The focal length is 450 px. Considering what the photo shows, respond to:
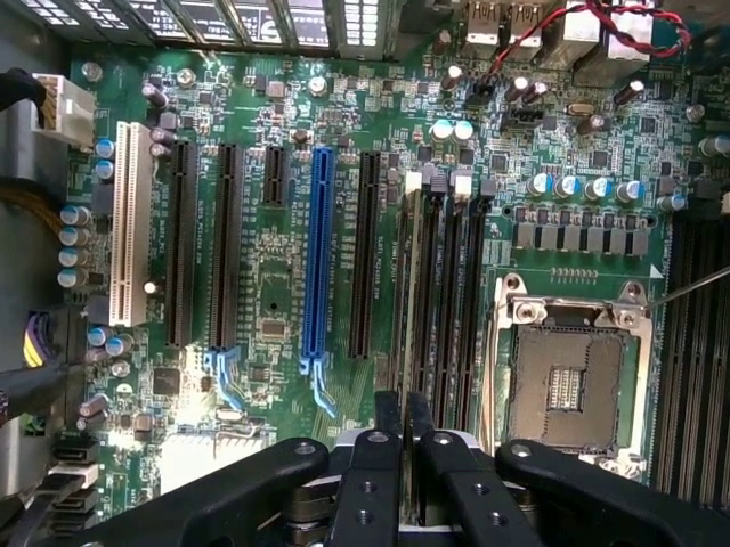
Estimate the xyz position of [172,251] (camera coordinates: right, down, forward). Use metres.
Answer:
(-0.081, -0.012, 0.188)

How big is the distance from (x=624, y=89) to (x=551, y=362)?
0.406 ft

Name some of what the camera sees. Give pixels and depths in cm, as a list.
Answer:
- green motherboard [274,296]: 20.1 cm
- processor socket [565,382]: 20.4 cm
- ram [408,308]: 18.8 cm

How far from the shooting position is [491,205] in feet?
0.61

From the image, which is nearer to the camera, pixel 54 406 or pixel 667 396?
pixel 54 406

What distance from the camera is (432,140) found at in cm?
19.9

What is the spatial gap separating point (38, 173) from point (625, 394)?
27.6 centimetres

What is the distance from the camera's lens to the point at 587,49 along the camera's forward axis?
6.98 inches

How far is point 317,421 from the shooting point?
204mm

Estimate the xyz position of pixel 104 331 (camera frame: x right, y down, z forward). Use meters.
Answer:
(-0.113, 0.023, 0.193)

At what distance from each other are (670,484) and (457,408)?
0.11 metres

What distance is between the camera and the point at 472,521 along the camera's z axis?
0.07 metres

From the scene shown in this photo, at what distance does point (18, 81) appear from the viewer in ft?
0.47

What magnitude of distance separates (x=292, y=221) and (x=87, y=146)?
95mm

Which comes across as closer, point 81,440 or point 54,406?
point 54,406

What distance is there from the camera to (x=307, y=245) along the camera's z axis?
0.19 metres

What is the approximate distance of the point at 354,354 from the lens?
0.637 ft
